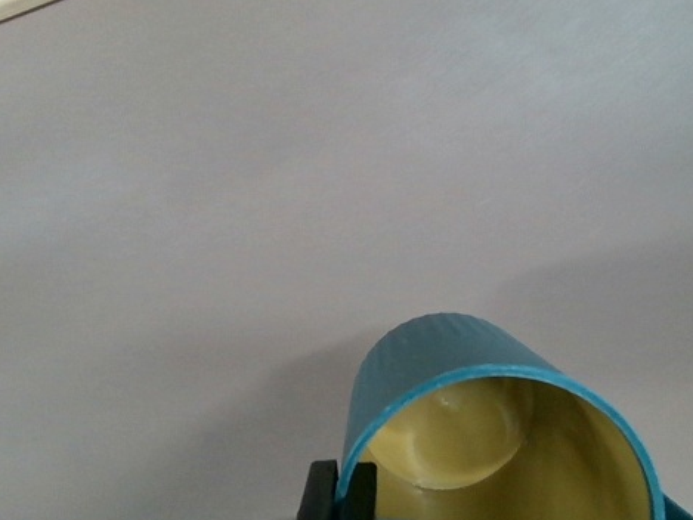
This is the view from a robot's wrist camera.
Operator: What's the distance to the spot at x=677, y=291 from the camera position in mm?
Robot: about 333 millimeters
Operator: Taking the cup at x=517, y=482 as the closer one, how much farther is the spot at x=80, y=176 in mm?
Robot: about 144 millimeters
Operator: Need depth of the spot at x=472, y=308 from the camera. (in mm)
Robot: about 343 millimeters
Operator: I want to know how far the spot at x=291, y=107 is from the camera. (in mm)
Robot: about 336 millimeters
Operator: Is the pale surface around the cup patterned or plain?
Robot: Plain, with soft shadows
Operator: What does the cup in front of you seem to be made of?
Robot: It seems to be made of a hard, shiny material, such as glazed ceramic or plastic.
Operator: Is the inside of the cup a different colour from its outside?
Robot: Yes, the inside is yellow while the outside is blue.
